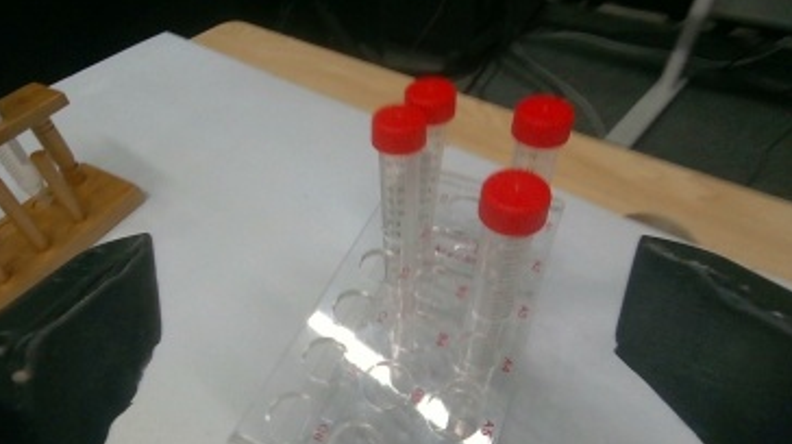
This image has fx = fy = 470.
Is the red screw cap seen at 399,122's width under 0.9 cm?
No.
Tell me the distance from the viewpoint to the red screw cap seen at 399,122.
174 mm.
